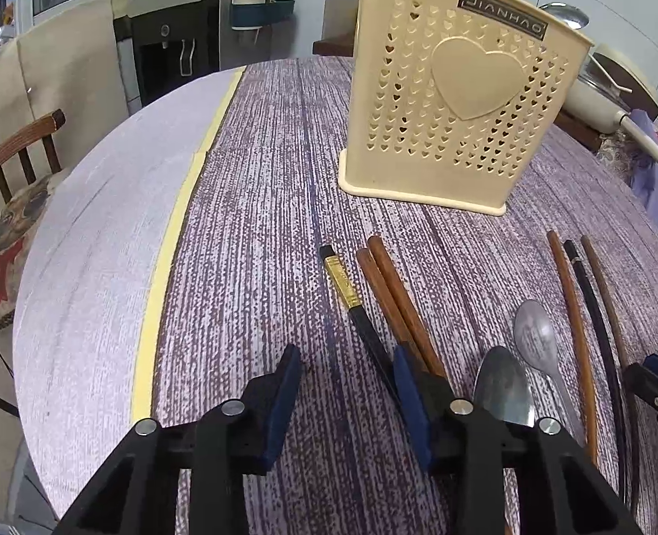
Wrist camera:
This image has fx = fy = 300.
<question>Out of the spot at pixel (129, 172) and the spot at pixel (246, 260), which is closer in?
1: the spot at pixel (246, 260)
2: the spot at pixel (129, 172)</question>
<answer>1</answer>
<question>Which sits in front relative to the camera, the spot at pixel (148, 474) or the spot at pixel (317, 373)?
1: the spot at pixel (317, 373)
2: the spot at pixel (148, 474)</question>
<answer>2</answer>
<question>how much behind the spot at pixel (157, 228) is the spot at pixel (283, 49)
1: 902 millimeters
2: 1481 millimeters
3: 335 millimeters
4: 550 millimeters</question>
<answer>4</answer>
